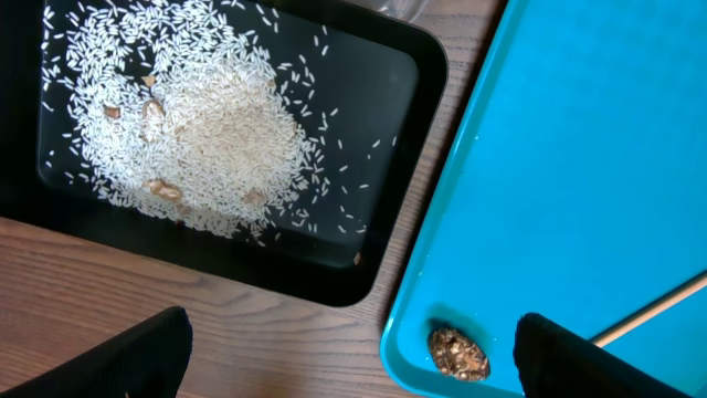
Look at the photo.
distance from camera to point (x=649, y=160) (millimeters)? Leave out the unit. 256
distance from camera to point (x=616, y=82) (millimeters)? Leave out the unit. 241
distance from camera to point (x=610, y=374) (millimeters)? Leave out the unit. 63
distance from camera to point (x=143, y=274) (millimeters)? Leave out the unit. 290
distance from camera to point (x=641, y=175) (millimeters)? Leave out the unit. 260
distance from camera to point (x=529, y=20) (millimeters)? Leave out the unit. 230
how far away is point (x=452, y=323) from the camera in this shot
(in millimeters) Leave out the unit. 298
